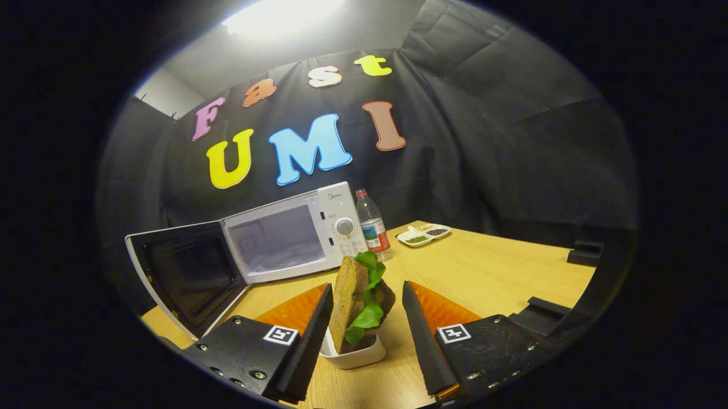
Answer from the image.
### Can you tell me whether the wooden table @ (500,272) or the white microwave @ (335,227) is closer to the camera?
The wooden table is the nearer one.

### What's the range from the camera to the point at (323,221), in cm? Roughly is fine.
Close to 45 centimeters.

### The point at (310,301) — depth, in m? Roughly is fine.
Somewhere near 0.11 meters.

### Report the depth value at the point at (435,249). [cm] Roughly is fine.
44 centimeters, roughly.

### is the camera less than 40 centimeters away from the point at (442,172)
no

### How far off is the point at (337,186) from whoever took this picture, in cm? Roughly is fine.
Estimated at 42 centimeters.

